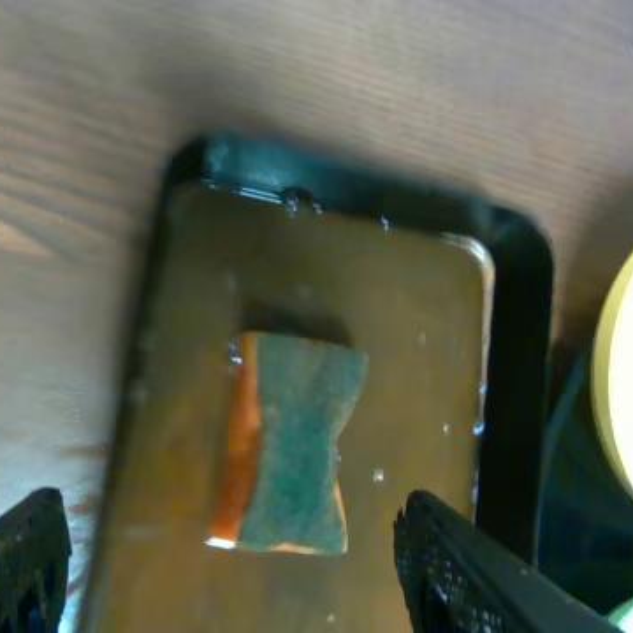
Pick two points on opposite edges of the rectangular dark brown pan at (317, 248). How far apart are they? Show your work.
Real span ≈ 18.7 cm
Opposite edges: (128, 376), (538, 451)
Apparent span = sqrt((538 - 128)^2 + (451 - 376)^2) = 417 px
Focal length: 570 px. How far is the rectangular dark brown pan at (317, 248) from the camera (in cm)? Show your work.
Distance from the camera = focal length * real span / apparent span = 570 * 18.7 / 417 = 25.6 cm
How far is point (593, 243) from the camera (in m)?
0.322
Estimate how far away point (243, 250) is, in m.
0.276
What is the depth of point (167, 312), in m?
0.264
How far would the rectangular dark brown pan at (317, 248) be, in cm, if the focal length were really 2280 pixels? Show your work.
Distance from the camera = focal length * real span / apparent span = 2280 * 18.7 / 417 = 102.2 cm
